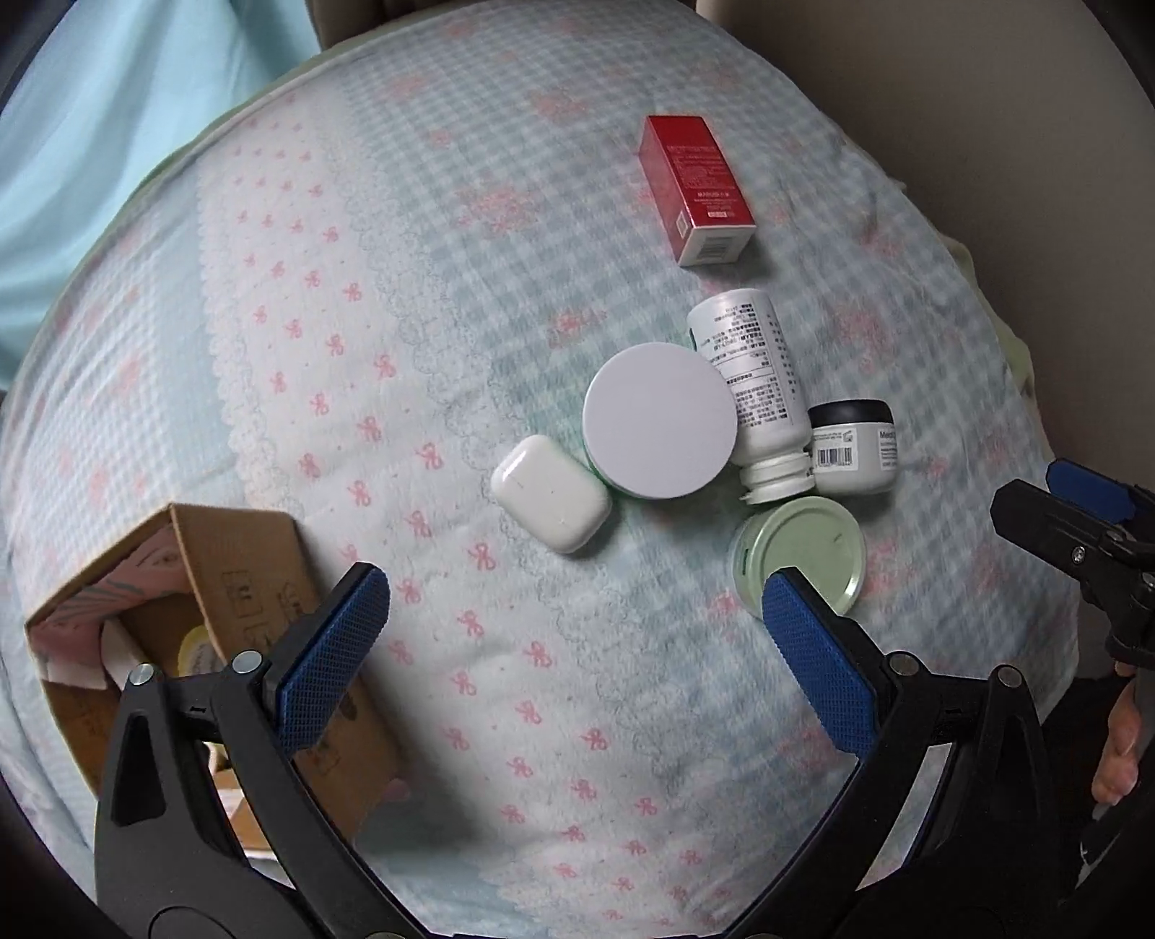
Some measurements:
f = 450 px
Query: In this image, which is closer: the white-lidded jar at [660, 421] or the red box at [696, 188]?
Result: the white-lidded jar
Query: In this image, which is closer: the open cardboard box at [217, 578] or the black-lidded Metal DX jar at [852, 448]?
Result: the open cardboard box
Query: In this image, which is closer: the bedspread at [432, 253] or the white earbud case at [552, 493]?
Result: the white earbud case
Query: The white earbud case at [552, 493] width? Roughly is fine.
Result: approx. 6 cm
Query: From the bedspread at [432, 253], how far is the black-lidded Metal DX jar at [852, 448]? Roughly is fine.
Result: approx. 27 cm
